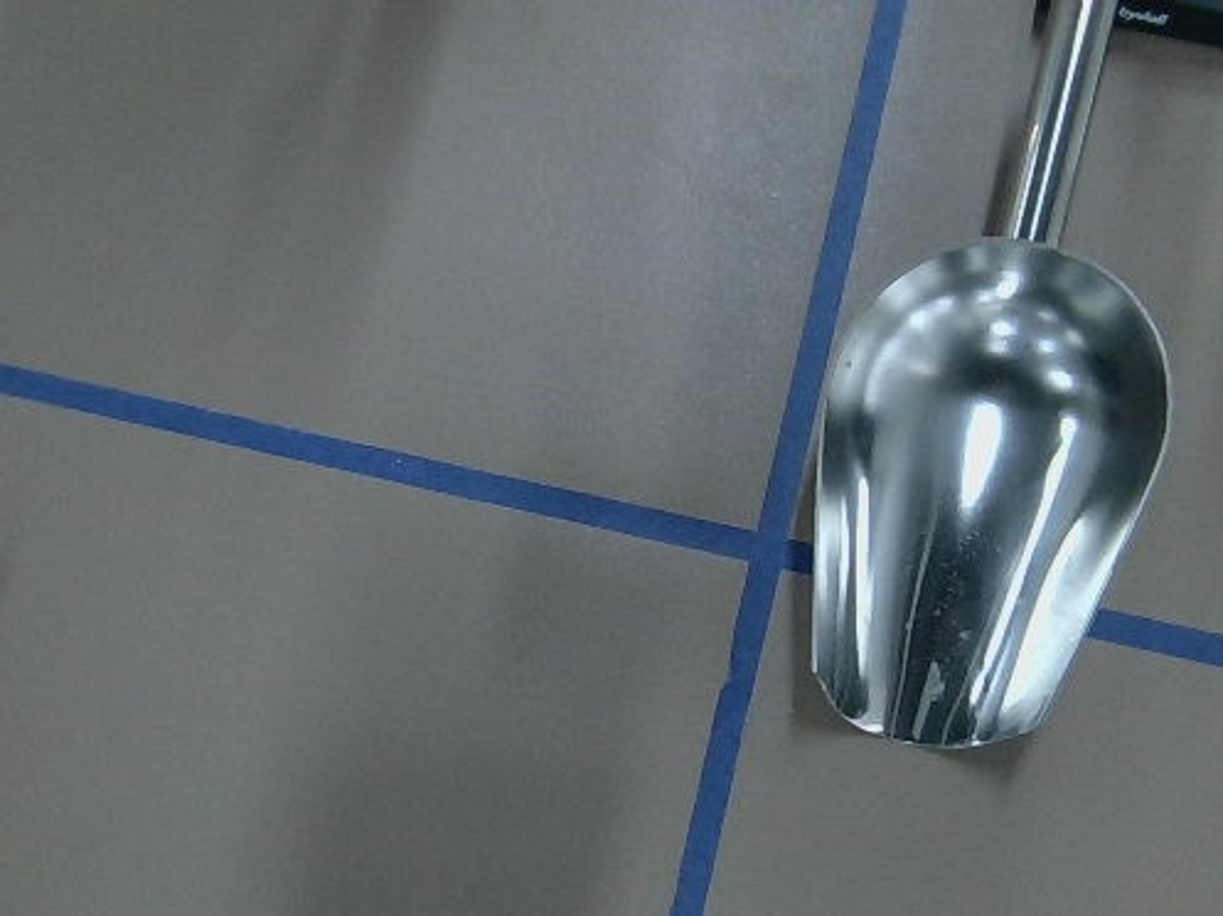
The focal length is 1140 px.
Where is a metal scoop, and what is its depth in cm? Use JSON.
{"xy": [995, 395], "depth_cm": 32.0}
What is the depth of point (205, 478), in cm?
36.8
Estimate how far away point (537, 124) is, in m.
0.38
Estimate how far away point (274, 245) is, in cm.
37.8
